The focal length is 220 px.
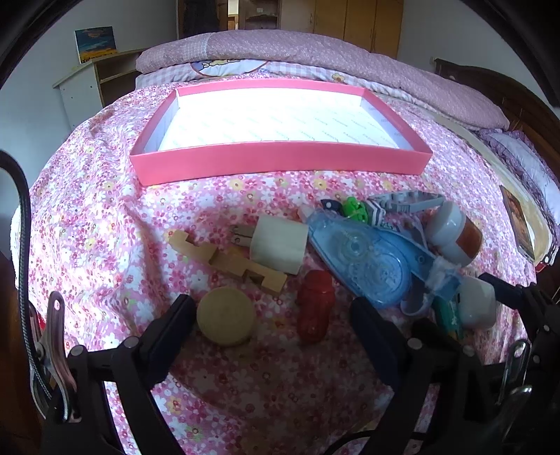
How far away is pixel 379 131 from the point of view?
23.0cm

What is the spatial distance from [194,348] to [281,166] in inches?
5.68

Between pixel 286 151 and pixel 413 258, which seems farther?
pixel 286 151

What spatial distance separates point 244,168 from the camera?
0.163 m

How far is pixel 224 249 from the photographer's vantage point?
5.31 inches

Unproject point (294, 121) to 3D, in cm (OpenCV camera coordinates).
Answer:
(2.7, -13.6, 21.9)

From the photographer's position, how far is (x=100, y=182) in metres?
0.153

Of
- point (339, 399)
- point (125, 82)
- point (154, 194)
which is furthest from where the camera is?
point (125, 82)

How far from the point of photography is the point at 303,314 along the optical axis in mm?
105

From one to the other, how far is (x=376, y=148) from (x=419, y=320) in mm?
139

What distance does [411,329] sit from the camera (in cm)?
10.5

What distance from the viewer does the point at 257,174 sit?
0.169 metres

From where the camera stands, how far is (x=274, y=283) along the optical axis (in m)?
0.113

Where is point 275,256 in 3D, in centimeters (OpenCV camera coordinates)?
(0.2, 0.9, 11.3)

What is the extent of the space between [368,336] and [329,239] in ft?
0.200

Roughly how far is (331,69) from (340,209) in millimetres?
765

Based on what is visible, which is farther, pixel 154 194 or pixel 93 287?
pixel 154 194

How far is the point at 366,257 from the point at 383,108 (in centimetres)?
24.3

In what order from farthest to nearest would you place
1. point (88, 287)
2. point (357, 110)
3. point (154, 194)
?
point (357, 110)
point (154, 194)
point (88, 287)

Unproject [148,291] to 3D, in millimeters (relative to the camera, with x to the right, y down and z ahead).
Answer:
(-67, 28, 102)

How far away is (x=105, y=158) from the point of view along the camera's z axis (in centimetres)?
17.4

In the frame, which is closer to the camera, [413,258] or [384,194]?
[413,258]

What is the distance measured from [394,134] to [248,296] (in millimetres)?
261
